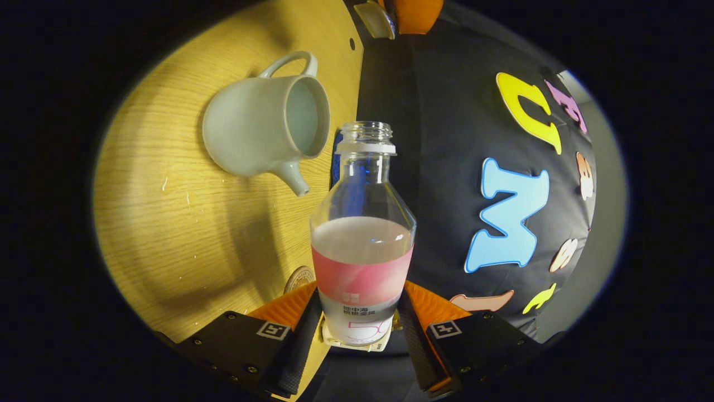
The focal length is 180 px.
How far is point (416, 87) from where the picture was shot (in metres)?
0.339

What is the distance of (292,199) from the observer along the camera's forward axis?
0.185 metres

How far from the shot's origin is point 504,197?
34.4 centimetres

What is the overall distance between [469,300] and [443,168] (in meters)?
0.493

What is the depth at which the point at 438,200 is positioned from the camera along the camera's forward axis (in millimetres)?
384

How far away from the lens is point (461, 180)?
361mm

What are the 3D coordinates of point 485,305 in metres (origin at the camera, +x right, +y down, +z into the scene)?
(0.459, 0.412, 0.422)

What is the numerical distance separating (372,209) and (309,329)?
0.089 meters

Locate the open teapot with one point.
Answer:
(262, 134)

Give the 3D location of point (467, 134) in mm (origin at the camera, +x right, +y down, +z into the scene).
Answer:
(259, -191, 333)

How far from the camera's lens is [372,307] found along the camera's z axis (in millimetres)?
81

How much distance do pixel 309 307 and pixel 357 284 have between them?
0.045m

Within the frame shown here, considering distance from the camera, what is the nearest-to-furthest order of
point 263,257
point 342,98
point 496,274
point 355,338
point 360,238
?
1. point 360,238
2. point 355,338
3. point 263,257
4. point 342,98
5. point 496,274

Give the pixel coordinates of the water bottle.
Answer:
[362, 245]

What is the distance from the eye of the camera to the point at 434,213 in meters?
0.393

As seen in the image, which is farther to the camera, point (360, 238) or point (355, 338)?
point (355, 338)

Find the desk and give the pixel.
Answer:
[184, 234]

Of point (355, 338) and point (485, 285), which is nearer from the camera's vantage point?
point (355, 338)

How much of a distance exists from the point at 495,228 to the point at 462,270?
0.527 ft

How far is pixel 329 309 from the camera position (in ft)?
0.296
